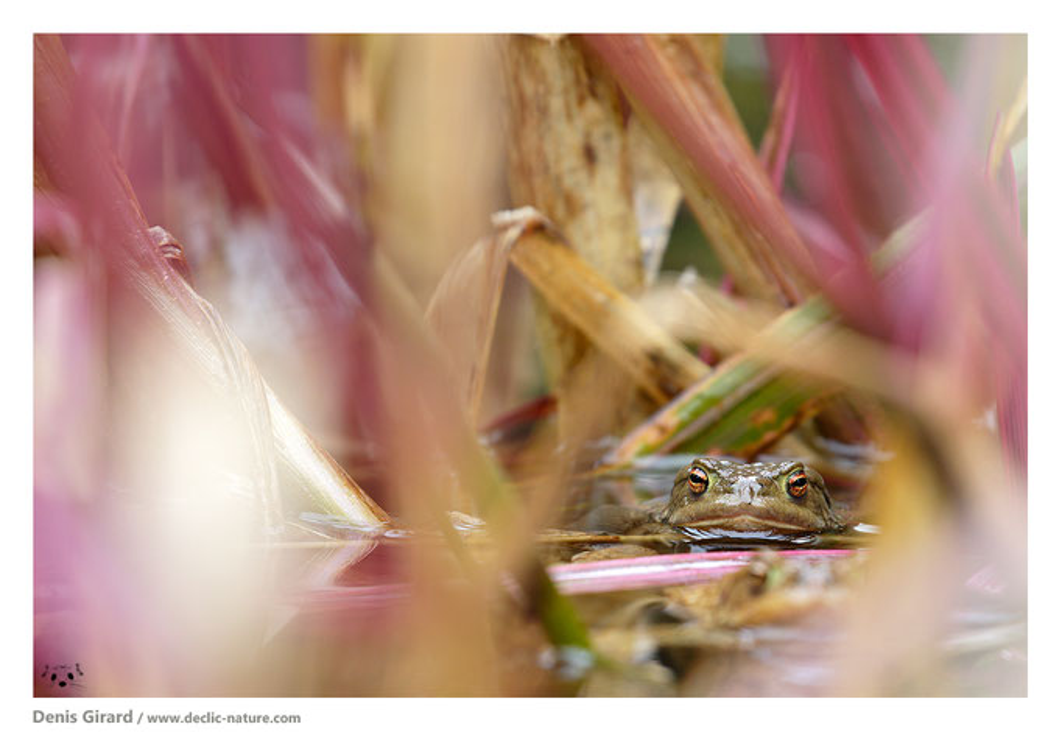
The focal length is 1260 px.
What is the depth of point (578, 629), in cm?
15.6
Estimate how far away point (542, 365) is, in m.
0.222
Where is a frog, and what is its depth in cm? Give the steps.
Location: (731, 502)
Endpoints: (587, 517), (827, 496)
Size in the image = sqrt((827 - 587)^2 + (517 - 496)^2) = 241 px
Real size ≈ 3.9 cm
Depth = focal length * real size / size in the image = 1260 * 3.9 / 241 = 20.4 cm
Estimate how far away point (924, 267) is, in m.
0.192
